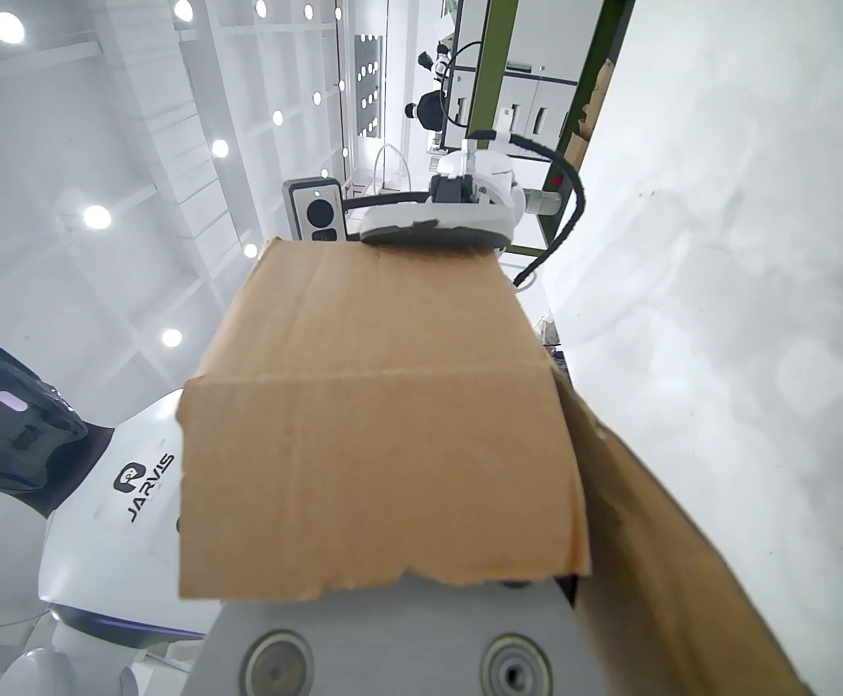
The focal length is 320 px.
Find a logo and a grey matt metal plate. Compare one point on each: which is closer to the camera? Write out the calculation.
Logo: at (133, 470), depth ≈ 31.9 cm
Grey matt metal plate: at (413, 637), depth ≈ 4.5 cm
Compare the depths: 4.5 < 31.9
Closer: grey matt metal plate
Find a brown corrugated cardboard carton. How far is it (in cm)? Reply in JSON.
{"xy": [370, 414], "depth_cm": 6.0}
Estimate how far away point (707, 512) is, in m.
0.20
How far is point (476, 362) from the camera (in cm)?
6.7
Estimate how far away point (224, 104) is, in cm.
362.6
